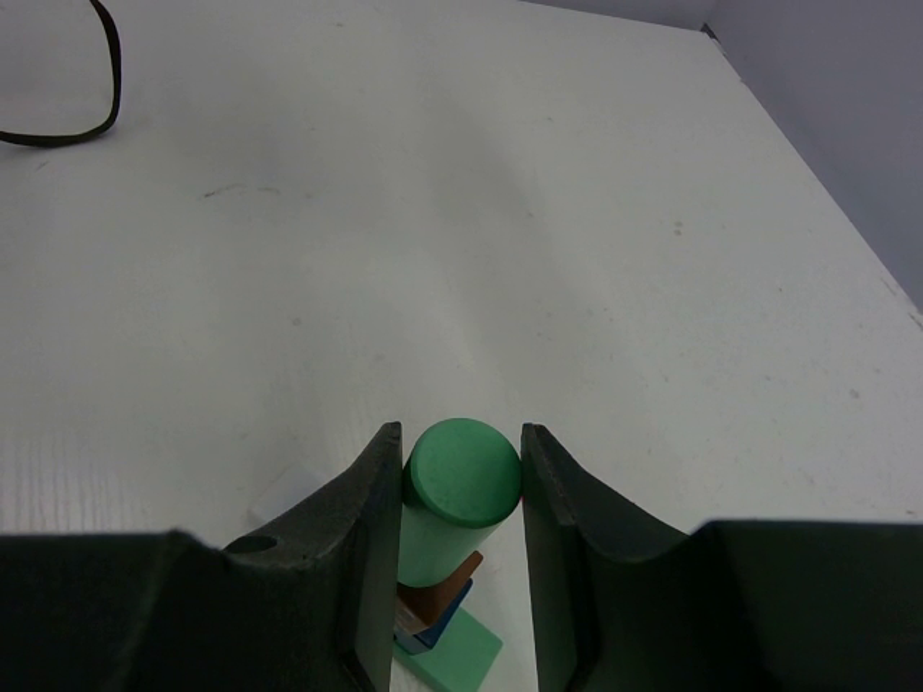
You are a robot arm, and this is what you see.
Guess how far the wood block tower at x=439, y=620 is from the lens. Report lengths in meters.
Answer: 0.199 m
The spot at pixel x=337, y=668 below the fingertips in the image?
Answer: Yes
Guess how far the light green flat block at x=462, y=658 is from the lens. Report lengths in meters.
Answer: 0.234 m
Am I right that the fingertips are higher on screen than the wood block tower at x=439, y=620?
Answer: Yes
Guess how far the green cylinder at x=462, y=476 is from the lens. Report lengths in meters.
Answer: 0.130 m
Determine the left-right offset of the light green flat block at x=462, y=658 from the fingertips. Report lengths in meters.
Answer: Left 0.003 m
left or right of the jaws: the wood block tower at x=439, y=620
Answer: Left
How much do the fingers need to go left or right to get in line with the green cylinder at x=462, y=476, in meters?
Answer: Left 0.001 m
